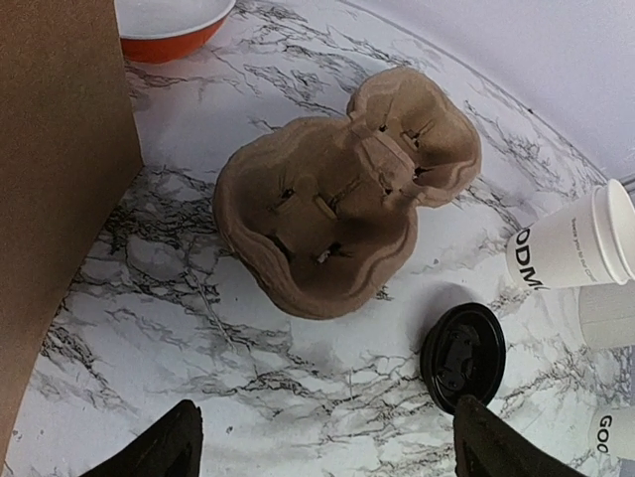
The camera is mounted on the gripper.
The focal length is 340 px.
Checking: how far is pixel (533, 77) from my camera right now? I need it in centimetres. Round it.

39

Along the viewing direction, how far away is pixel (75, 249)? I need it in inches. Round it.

6

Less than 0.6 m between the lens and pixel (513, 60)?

yes

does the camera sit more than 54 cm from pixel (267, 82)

no

